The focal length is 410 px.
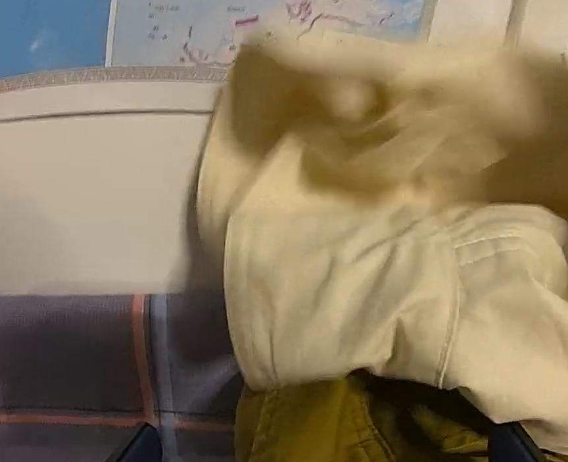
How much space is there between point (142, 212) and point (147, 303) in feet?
0.153

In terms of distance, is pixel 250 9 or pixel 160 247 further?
pixel 160 247

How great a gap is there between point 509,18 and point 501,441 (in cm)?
20.1

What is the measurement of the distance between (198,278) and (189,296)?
14 mm

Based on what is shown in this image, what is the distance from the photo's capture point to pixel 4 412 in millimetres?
167

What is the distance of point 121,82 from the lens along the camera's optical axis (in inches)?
6.38

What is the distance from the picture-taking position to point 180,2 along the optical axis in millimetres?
150

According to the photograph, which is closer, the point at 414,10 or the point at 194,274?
the point at 414,10

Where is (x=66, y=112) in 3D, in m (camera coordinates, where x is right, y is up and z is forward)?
(-0.098, 0.058, 0.162)

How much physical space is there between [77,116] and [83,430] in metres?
0.151

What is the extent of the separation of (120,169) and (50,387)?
0.396 ft

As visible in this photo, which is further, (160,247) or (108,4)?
(160,247)

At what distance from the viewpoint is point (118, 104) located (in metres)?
0.167

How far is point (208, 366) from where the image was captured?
201 millimetres

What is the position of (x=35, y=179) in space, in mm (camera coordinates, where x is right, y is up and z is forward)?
(-121, 30, 172)

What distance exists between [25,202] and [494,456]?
22.2cm

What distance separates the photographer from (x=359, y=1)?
0.162 m

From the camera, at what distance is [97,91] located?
0.161m

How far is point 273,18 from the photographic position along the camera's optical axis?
16.1 centimetres

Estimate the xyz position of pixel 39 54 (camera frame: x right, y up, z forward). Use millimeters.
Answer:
(-108, 83, 145)

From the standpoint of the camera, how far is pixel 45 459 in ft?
0.493
